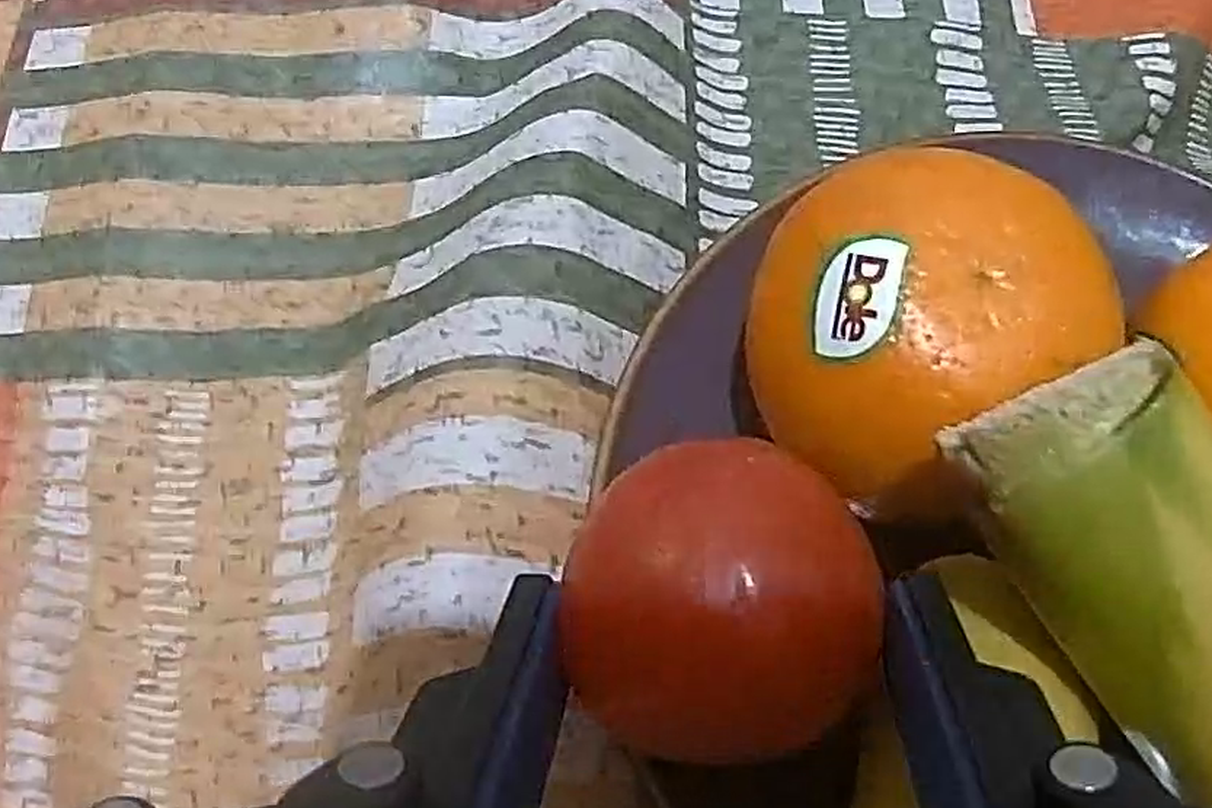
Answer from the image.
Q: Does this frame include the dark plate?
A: yes
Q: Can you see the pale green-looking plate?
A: no
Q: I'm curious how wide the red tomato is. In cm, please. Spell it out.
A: four centimetres
